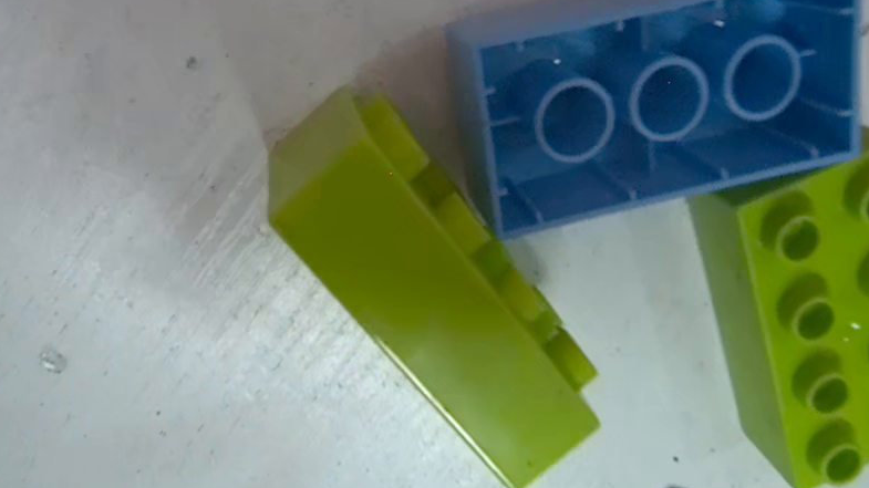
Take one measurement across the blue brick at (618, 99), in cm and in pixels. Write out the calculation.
Physical size ≈ 6.5 cm
Edge pixels: (469, 133), (858, 46)
Apparent size = √((858 - 469)² + (133 - 46)²) = 399 px
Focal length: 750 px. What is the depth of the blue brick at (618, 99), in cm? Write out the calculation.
Depth = focal length · physical size / apparent size = 750 · 6.5 / 399 = 12.2 cm
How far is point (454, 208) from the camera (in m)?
0.117
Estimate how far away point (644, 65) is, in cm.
11.8
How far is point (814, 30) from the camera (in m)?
0.122
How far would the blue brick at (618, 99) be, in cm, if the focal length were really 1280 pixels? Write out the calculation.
Depth = focal length · physical size / apparent size = 1280 · 6.5 / 399 = 20.9 cm
